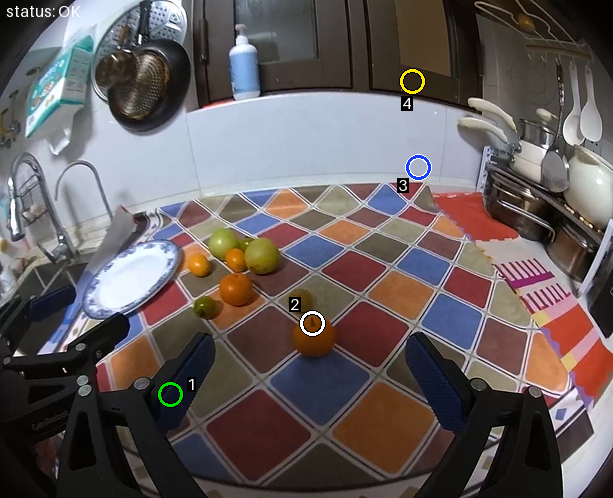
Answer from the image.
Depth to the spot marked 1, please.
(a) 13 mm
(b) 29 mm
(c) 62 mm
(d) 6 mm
(c)

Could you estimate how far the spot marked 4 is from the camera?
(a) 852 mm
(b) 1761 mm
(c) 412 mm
(c)

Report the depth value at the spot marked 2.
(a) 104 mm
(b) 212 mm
(b)

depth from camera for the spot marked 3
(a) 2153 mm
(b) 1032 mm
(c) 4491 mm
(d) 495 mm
(d)

